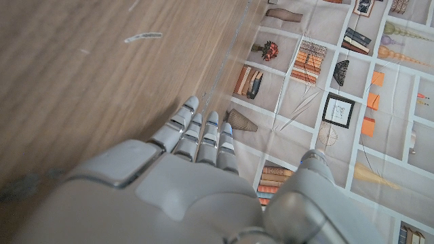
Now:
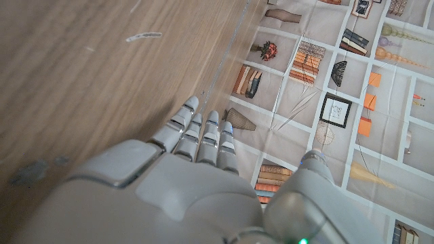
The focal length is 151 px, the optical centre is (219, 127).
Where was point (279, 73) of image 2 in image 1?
[280, 73]
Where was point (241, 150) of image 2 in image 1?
[242, 152]
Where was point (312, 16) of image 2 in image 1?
[313, 15]
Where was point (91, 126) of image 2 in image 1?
[88, 134]
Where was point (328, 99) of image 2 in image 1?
[331, 99]
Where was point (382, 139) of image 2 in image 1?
[386, 140]
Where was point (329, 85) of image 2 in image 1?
[332, 84]
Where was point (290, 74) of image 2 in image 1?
[292, 74]
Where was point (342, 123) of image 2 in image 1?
[344, 123]
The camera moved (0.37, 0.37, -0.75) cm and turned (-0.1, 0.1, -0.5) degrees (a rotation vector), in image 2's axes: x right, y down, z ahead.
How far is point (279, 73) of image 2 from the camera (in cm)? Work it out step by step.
Match in image 1: (280, 73)
Lens distortion: small
Without the rotation = (280, 73) rotated by (0.1, -0.1, 0.5) degrees = (280, 73)
Shift in x = 280 − 279 = 1 px, too small to triangulate
Depth by eye ≈ 63.0 cm
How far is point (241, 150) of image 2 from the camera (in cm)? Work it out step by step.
Match in image 1: (242, 152)
Lens distortion: small
Without the rotation = (242, 152) rotated by (0.1, -0.1, 0.5) degrees = (242, 152)
Shift in y = 152 − 150 = 2 px, too small to triangulate
Depth by eye ≈ 56.5 cm
